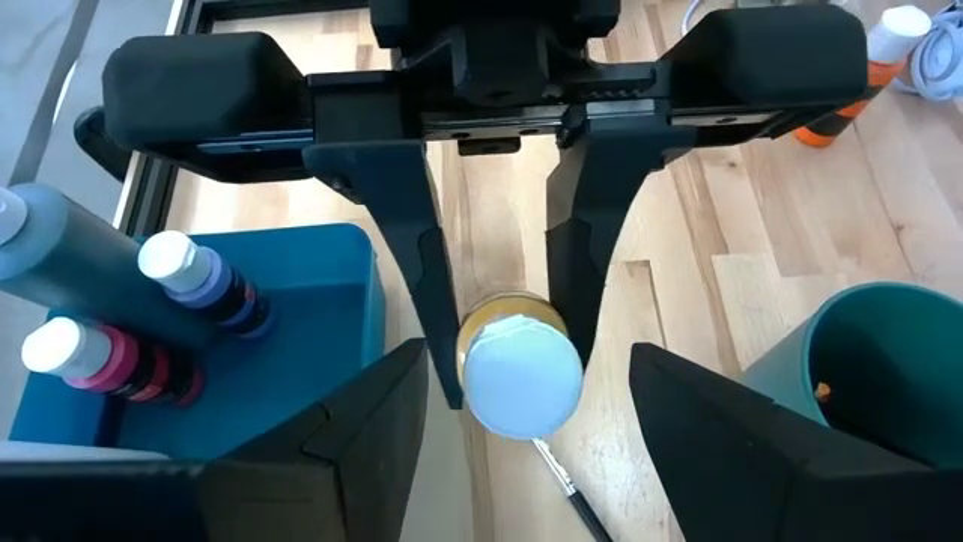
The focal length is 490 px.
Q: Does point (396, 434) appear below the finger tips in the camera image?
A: Yes.
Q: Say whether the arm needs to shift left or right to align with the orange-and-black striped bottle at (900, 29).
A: Right.
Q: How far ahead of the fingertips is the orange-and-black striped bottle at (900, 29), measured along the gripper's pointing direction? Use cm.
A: 22.6 centimeters.
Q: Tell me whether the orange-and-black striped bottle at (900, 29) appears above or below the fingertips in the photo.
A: Above.
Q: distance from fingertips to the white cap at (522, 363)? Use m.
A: 0.003 meters.
